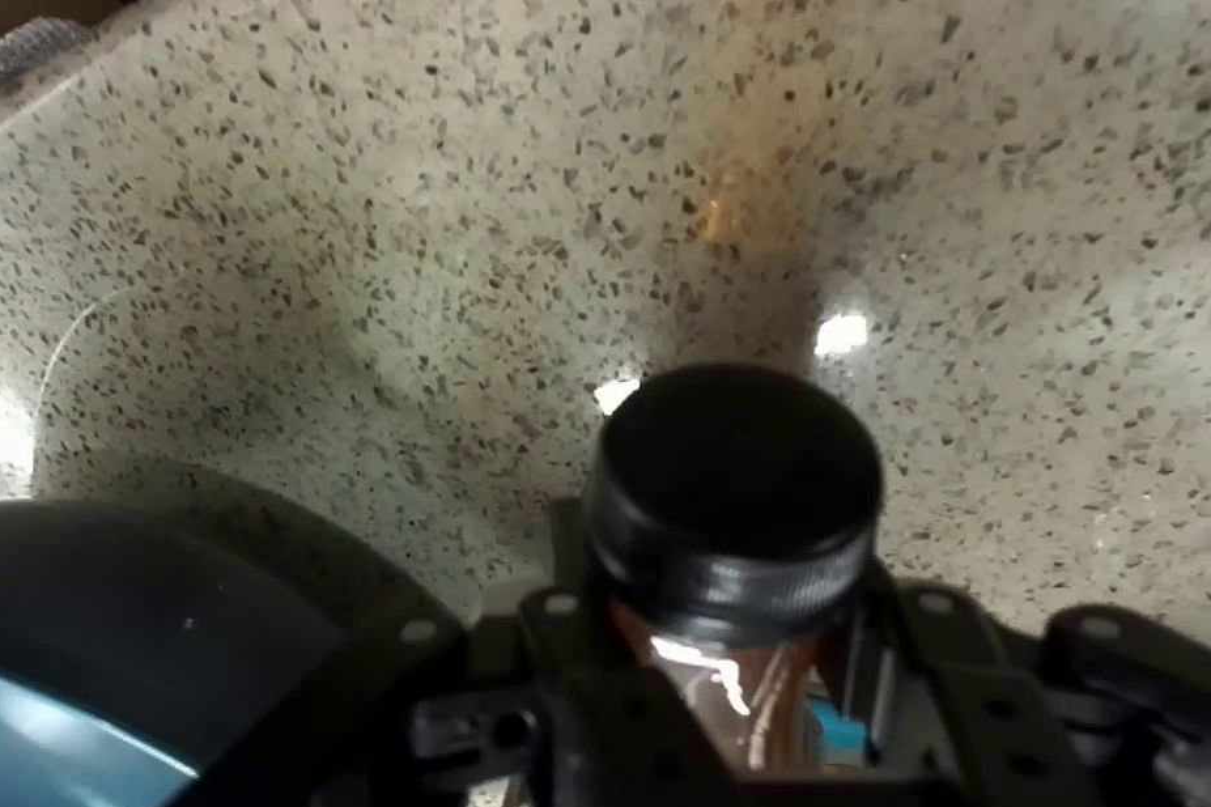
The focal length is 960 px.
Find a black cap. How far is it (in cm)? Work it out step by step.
Position in the image: (733, 495)
Endpoints: (589, 482), (874, 529)
Size in pixels = √((874 − 589)² + (529 − 482)²) = 289 px
Physical size ≈ 3.9 cm
Depth = focal length × physical size ÷ size in pixels = 960 × 3.9 ÷ 289 = 13.0 cm
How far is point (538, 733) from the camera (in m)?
0.116
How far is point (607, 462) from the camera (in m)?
0.136
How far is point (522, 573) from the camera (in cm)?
33.3
